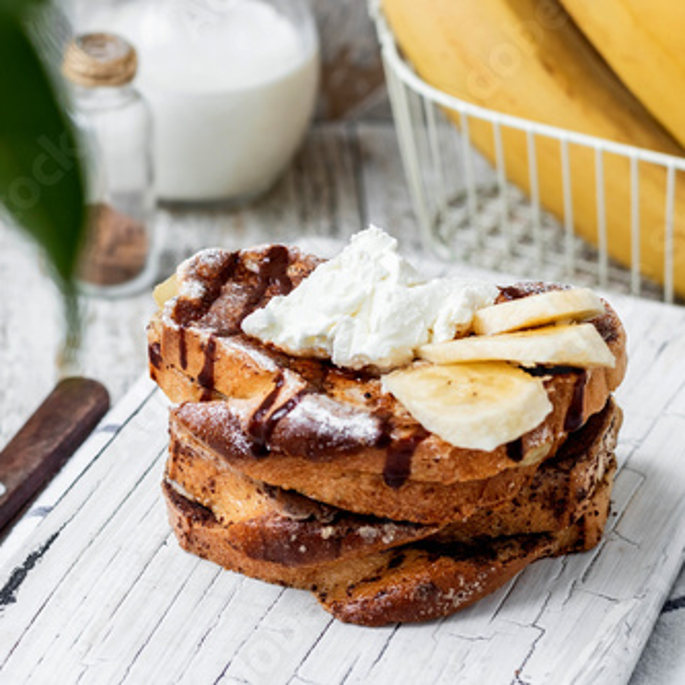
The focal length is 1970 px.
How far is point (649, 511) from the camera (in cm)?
51.9
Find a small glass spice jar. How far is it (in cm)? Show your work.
Pixel: (114, 165)
Opposite edges: (101, 33), (126, 295)
Apparent span = sqrt((126 - 101)^2 + (295 - 33)^2) = 263 px
Real span ≈ 8.9 cm
Distance from the camera = focal length * real span / apparent span = 1970 * 8.9 / 263 = 66.7 cm
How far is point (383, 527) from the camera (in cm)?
47.5
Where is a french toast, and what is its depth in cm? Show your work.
Pixel: (342, 402)
Opposite edges: (149, 340), (552, 455)
Apparent span = sqrt((552 - 149)^2 + (455 - 340)^2) = 419 px
Real span ≈ 10.0 cm
Distance from the camera = focal length * real span / apparent span = 1970 * 10.0 / 419 = 47.0 cm
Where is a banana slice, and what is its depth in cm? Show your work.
Pixel: (527, 348)
Opposite edges: (418, 350), (609, 348)
Apparent span = sqrt((609 - 418)^2 + (350 - 348)^2) = 191 px
Real span ≈ 4.6 cm
Distance from the camera = focal length * real span / apparent span = 1970 * 4.6 / 191 = 47.4 cm
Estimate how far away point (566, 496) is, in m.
0.484
